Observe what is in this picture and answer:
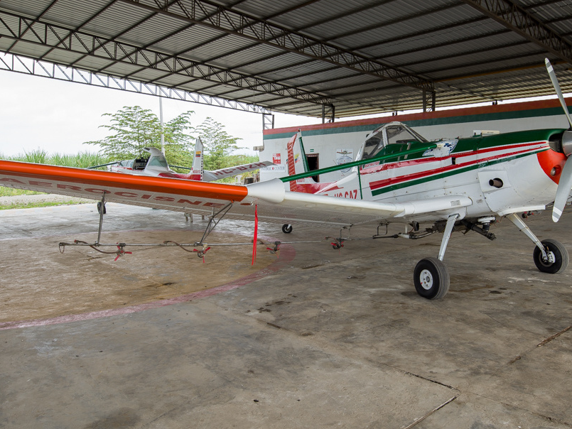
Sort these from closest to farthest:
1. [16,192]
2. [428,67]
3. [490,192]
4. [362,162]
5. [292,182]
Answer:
[490,192] → [362,162] → [292,182] → [428,67] → [16,192]

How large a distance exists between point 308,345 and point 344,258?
4.20 metres

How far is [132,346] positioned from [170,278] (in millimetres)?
2907

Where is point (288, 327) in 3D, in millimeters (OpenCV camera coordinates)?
(35, 1233, 4409)

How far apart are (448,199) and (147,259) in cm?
594

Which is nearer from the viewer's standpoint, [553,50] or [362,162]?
[362,162]

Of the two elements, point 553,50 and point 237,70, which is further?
point 237,70

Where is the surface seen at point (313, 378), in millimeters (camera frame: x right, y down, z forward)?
(226, 1321, 3255)

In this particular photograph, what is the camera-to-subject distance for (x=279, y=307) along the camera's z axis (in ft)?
16.9

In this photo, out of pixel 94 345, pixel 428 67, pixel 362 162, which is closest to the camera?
pixel 94 345

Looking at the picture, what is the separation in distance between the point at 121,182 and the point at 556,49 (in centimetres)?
1886

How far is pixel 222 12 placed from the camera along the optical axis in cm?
1534

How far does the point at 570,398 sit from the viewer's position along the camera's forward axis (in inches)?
113

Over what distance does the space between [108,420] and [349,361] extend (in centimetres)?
193

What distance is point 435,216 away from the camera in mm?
5730

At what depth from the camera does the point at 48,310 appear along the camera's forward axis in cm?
526

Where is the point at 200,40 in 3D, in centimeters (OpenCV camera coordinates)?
(-397, -813, 1879)

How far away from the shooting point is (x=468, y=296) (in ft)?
17.6

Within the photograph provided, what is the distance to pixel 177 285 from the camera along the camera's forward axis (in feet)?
20.9

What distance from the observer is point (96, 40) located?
1954cm

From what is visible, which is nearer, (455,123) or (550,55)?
(550,55)

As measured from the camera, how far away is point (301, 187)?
31.0 feet

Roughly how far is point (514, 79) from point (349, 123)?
9.73 meters
